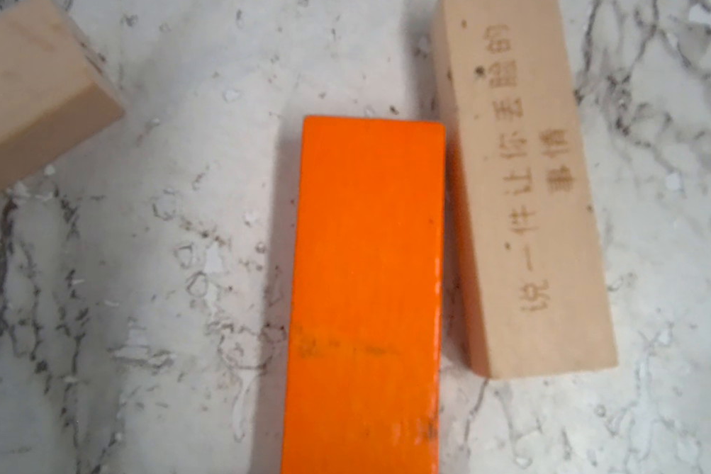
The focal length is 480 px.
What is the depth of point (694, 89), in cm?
11.4
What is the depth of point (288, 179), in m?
0.110
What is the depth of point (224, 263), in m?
0.108
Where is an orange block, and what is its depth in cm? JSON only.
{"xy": [362, 395], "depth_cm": 8.6}
